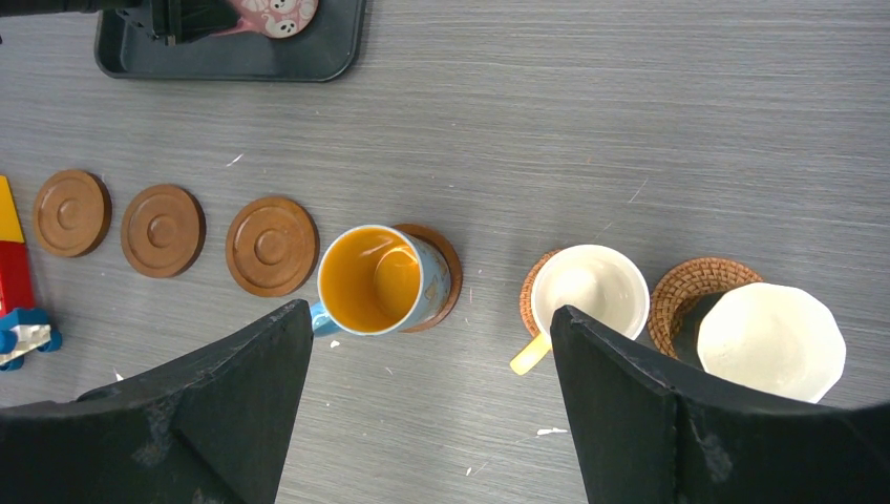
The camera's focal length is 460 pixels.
(1) What is the Euclidean distance from the gripper fingertips to the blue cup at (383,278)? Round it.
Solution: Looks like 12 inches.
